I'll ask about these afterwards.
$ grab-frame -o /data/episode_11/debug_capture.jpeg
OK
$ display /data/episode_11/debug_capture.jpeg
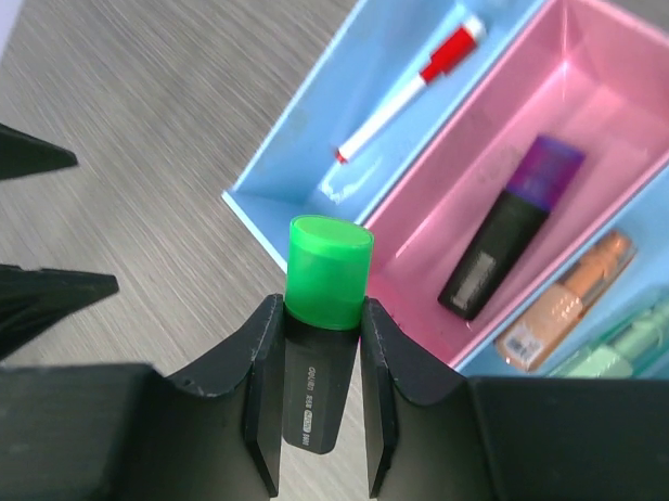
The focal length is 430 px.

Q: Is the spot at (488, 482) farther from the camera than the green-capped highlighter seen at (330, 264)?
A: No
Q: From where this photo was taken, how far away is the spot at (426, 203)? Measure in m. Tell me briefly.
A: 0.240 m.
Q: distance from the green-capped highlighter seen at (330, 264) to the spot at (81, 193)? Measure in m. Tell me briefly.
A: It comes to 0.391 m.
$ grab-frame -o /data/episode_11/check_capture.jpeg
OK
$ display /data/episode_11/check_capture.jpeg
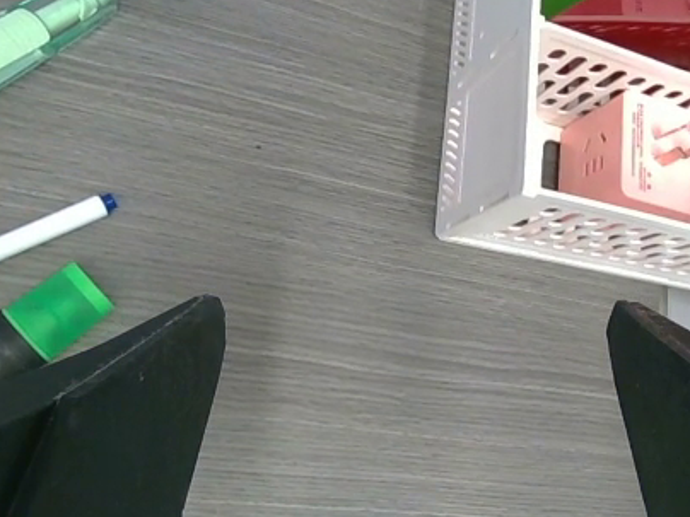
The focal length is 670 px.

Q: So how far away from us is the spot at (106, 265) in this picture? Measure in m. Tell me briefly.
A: Approximately 0.303 m.
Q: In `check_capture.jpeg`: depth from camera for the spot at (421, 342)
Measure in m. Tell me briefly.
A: Roughly 0.337 m.
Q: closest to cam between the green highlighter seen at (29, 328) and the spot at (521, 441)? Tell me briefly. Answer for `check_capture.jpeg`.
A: It's the green highlighter seen at (29, 328).
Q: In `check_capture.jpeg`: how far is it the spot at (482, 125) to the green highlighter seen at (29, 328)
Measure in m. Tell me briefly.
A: Looks like 0.213 m.
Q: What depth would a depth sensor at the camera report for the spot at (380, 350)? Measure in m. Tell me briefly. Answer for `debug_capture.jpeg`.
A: About 0.094 m from the camera.
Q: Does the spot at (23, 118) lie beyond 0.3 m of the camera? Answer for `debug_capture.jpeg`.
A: Yes
